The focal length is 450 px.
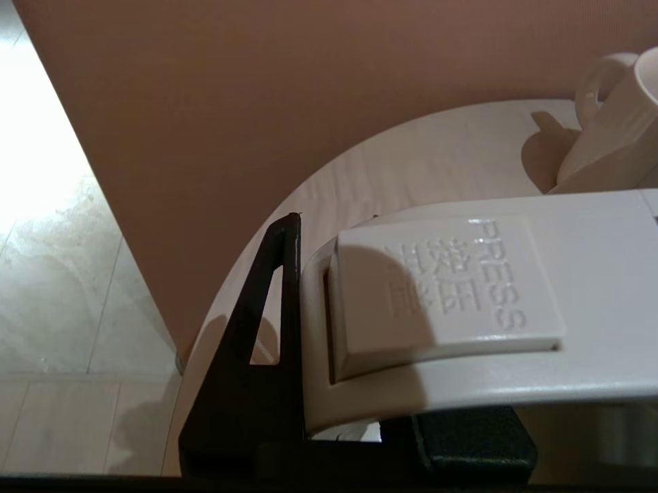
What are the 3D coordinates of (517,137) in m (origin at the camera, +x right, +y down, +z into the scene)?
(0.154, -0.090, 0.381)

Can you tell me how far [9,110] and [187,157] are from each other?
1.417 metres

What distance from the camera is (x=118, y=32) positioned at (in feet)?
1.078

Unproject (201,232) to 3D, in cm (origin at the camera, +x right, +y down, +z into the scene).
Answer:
(-16.0, -1.7, 54.8)

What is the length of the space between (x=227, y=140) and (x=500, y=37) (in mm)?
247

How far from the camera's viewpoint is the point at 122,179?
463 mm

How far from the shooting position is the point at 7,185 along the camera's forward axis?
49.43 inches

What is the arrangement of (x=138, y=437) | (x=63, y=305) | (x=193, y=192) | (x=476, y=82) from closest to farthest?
(x=476, y=82) → (x=193, y=192) → (x=138, y=437) → (x=63, y=305)

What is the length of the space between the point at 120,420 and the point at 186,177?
2.377 feet

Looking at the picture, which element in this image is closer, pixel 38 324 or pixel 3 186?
pixel 38 324

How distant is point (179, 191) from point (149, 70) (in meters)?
0.152

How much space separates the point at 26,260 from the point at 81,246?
144mm

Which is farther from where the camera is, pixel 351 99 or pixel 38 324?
pixel 38 324

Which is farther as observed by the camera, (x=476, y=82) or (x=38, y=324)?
(x=38, y=324)

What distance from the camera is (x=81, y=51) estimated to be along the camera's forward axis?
339 mm

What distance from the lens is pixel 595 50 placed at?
37.1 centimetres

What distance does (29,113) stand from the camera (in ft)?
4.691

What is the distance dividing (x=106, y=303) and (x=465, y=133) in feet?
3.300

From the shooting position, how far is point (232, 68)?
0.361 m

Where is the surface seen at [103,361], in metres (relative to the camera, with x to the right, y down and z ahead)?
(-0.529, 0.270, 1.002)

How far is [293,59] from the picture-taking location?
1.178 feet

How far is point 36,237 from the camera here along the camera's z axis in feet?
3.833

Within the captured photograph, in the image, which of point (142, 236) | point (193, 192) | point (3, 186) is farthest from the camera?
point (3, 186)
